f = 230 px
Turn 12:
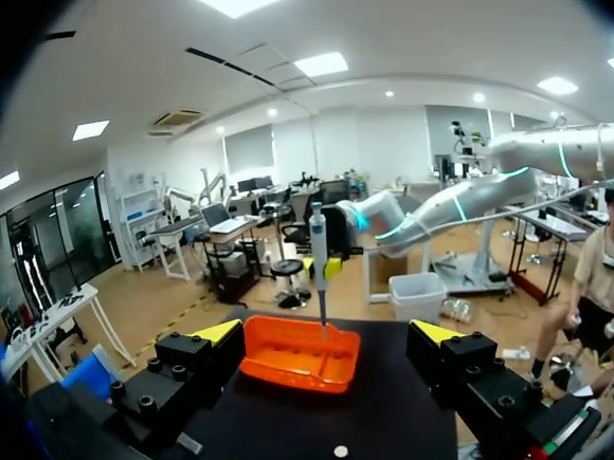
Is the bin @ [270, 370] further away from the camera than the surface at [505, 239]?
No
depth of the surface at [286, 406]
0.36 metres
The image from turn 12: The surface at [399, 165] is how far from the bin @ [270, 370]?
4.96 metres
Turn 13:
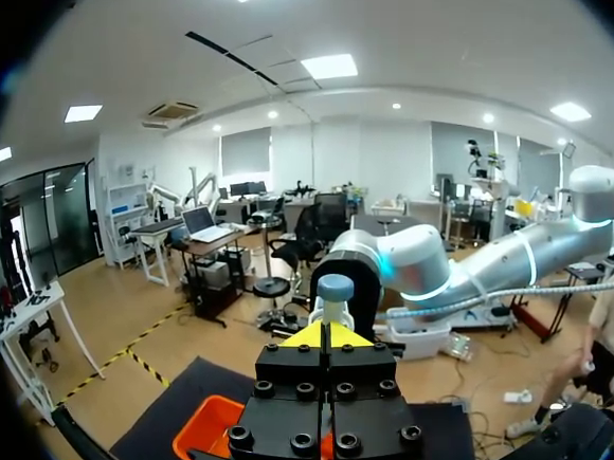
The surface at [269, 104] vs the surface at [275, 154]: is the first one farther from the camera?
No
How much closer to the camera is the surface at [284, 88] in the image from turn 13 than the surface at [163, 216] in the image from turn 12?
1.32 metres
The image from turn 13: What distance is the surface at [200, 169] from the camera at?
5.33 metres
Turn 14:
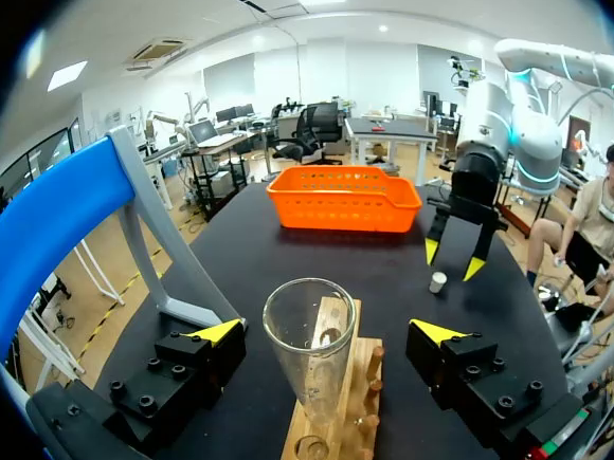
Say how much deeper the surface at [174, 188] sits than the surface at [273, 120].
0.98 metres
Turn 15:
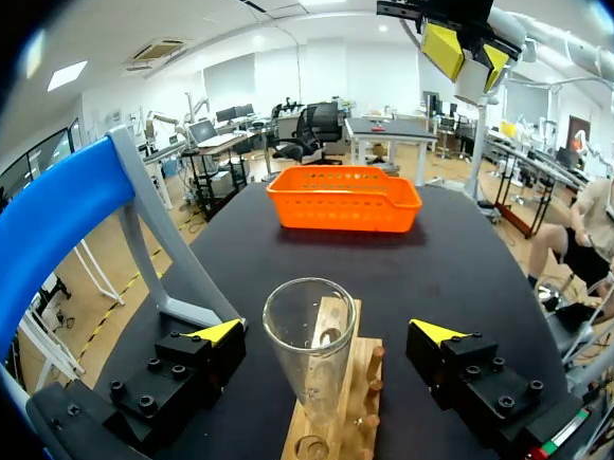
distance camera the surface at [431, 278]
0.31 metres
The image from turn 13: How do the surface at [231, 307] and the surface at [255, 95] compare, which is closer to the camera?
The surface at [231, 307]
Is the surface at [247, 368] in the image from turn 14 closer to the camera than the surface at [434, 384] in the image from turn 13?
Yes
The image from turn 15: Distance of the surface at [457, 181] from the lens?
2.61 metres
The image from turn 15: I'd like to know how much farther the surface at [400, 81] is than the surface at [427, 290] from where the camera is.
3.51 metres
